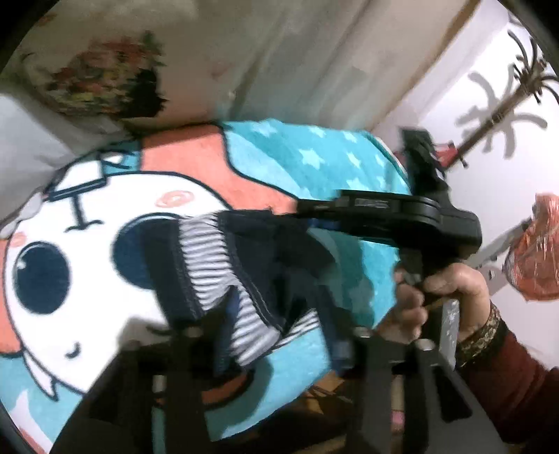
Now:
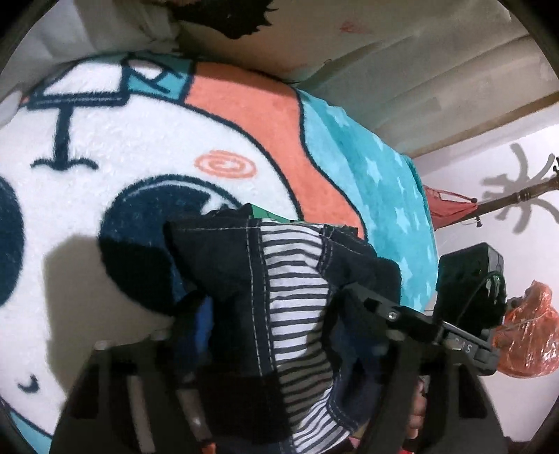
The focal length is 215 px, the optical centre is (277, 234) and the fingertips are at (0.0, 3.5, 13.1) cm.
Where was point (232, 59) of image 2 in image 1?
[164, 126]
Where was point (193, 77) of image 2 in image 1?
[142, 151]
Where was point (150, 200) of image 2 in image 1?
[135, 231]
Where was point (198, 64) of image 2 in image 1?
[143, 140]
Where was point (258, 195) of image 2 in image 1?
[198, 210]
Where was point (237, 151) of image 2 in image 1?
[178, 188]
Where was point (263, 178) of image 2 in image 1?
[199, 198]
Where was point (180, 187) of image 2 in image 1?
[149, 220]
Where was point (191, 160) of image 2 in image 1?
[152, 203]
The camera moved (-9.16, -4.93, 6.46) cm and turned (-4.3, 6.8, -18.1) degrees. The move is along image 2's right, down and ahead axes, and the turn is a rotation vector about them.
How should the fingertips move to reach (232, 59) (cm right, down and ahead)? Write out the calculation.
Same point in image 1: (164, 126)
Lens distortion: too large to triangulate
Estimated depth ≈ 16.7 cm
Right of the camera ≈ -4.7 cm
Down from the camera ≈ -18.5 cm
From the fingertips = (right, down, depth) − fingertips = (-4.7, -18.5, 16.7) − (0.0, 3.5, 13.1) = (-4.7, -22.0, 3.6) cm
Would closing now pinch that exact spot? no
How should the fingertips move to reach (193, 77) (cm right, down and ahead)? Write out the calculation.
Same point in image 1: (142, 151)
Lens distortion: too large to triangulate
Estimated depth ≈ 14.4 cm
Right of the camera ≈ -7.5 cm
Down from the camera ≈ -14.1 cm
From the fingertips = (right, down, depth) − fingertips = (-7.5, -14.1, 14.4) − (0.0, 3.5, 13.1) = (-7.5, -17.6, 1.3) cm
Would closing now pinch that exact spot? no
